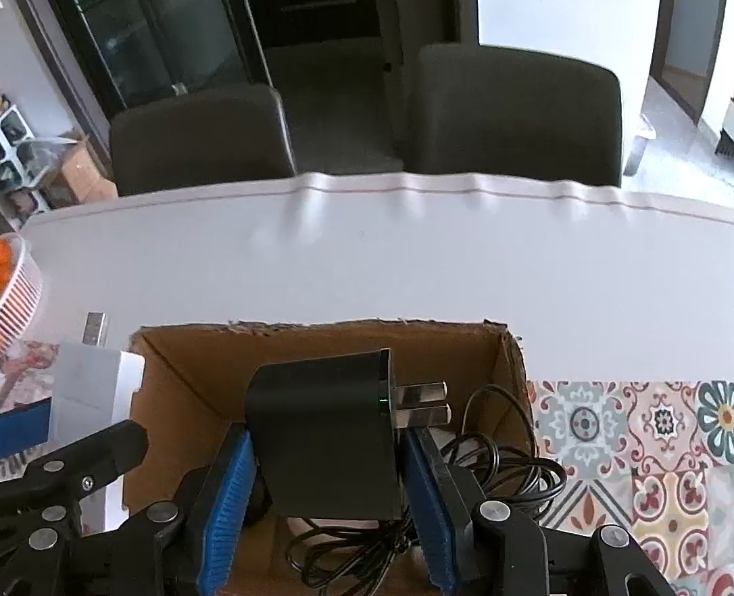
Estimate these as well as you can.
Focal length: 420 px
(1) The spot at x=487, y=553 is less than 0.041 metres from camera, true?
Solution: no
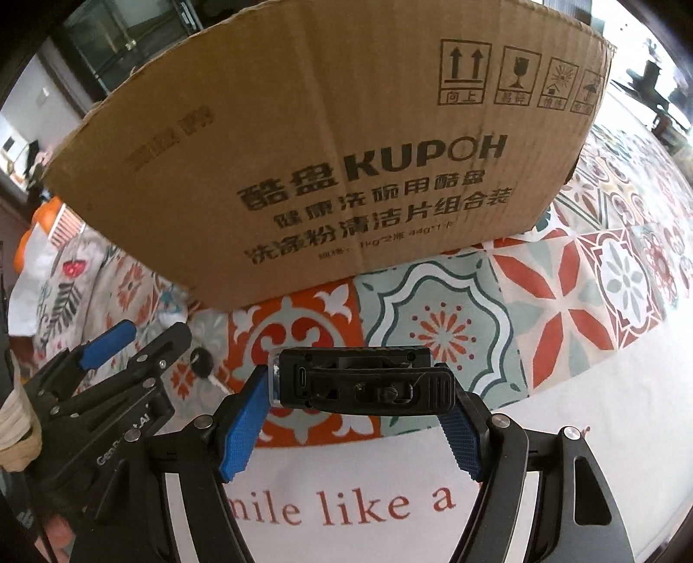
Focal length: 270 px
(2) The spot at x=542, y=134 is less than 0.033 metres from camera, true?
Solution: no
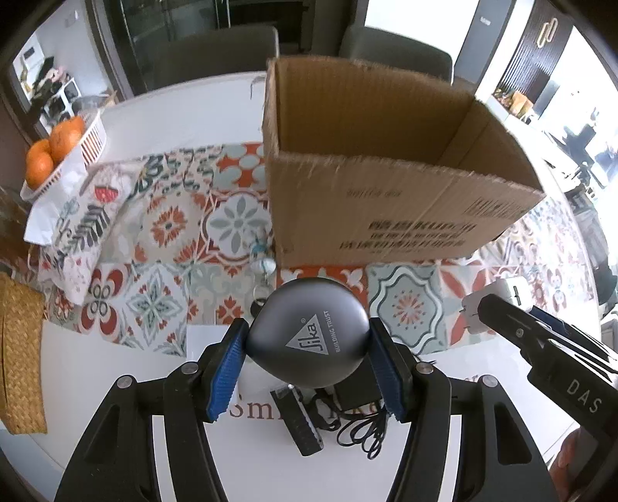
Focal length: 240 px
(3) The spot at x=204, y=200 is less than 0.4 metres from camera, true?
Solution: yes
